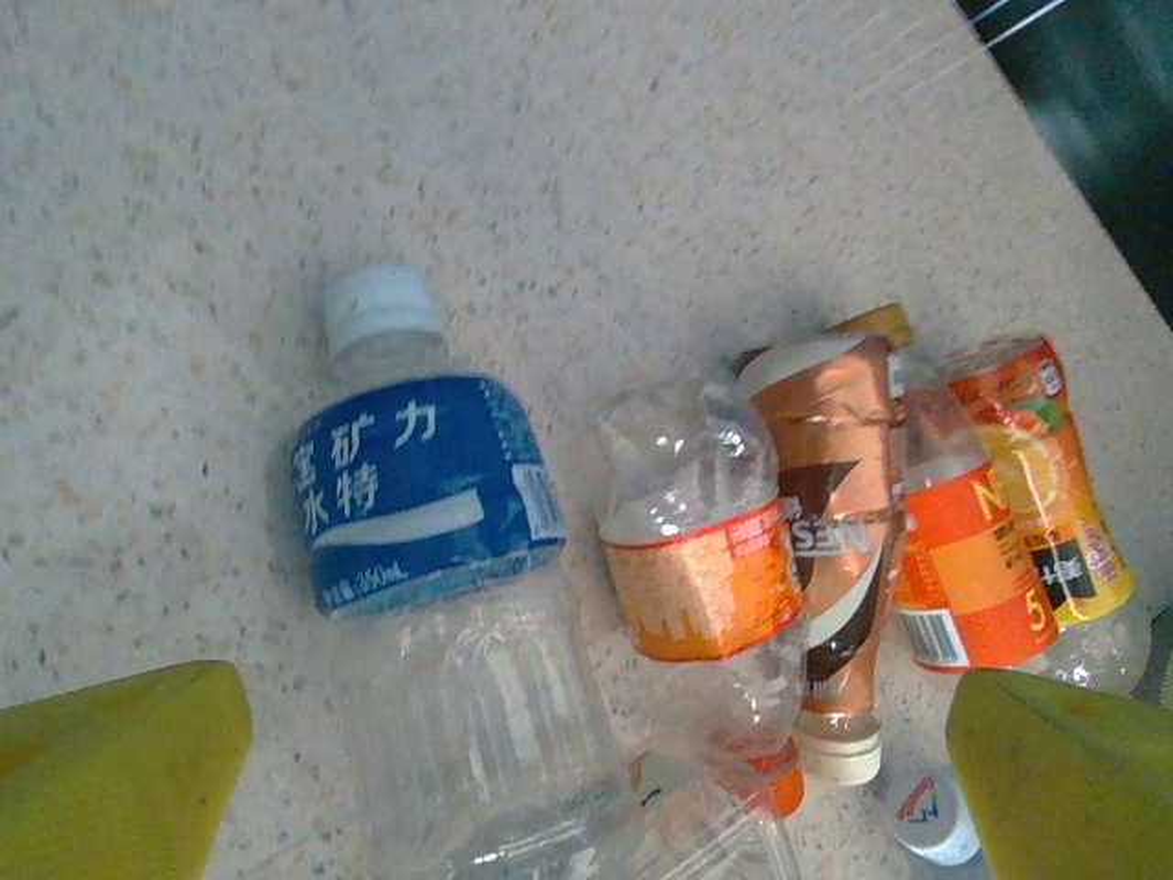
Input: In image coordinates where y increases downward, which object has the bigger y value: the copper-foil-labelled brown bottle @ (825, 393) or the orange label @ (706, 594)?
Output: the orange label
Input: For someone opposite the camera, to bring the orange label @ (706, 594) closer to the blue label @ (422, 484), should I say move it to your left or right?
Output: right
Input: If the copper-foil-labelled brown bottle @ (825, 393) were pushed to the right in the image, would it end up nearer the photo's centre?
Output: no
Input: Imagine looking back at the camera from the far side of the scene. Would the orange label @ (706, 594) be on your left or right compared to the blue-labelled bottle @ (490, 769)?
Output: left
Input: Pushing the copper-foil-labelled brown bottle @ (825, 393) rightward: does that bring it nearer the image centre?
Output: no
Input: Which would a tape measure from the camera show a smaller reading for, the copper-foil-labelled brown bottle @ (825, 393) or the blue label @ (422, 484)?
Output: the blue label
